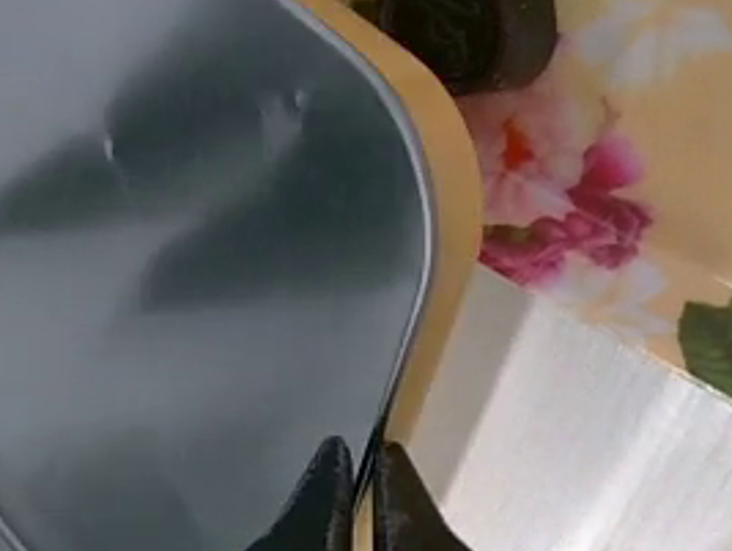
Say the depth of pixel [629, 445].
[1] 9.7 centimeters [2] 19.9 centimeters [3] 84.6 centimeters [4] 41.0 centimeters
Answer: [2] 19.9 centimeters
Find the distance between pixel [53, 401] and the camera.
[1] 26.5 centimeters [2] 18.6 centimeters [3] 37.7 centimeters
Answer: [1] 26.5 centimeters
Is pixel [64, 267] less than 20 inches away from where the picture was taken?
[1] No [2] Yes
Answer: [2] Yes
